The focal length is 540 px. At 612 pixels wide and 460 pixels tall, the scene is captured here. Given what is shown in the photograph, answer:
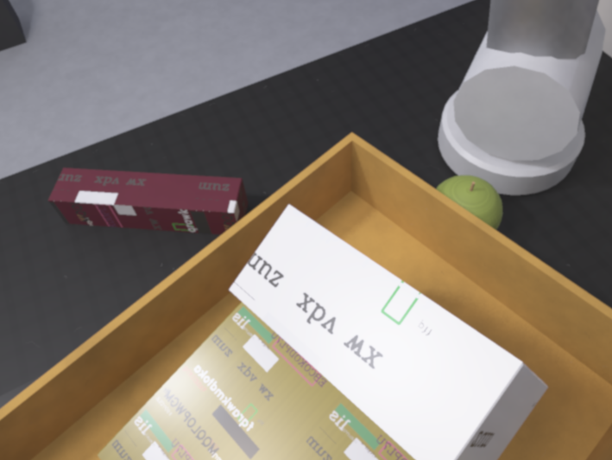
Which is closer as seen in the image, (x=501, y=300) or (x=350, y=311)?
(x=350, y=311)

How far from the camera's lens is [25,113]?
1.893 m

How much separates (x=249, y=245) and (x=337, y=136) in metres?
0.189

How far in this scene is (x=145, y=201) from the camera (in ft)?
1.624

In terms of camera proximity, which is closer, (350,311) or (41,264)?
(350,311)

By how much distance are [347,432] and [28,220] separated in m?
0.396

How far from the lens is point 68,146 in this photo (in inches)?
70.57

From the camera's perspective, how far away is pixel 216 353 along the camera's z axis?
14.19 inches

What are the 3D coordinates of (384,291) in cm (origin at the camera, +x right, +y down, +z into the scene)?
(4.0, 3.2, 27.7)

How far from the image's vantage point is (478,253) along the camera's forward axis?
17.25 inches

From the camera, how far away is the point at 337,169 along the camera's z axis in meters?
0.484

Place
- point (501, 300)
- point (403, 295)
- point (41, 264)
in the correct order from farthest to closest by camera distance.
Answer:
point (41, 264), point (501, 300), point (403, 295)

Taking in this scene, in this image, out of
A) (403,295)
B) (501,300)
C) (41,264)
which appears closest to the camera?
(403,295)

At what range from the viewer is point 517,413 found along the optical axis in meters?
0.287

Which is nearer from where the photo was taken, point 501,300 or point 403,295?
point 403,295

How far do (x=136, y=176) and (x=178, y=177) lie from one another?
0.133 feet

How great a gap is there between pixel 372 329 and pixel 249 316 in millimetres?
117

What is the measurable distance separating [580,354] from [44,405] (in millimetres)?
400

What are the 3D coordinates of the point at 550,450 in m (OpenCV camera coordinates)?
(0.176, 0.159, 0.393)

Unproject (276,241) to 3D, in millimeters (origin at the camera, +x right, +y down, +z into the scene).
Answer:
(-17, 7, 321)

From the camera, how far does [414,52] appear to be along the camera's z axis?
2.128ft

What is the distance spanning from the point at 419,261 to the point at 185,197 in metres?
0.220

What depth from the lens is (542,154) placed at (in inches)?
18.72
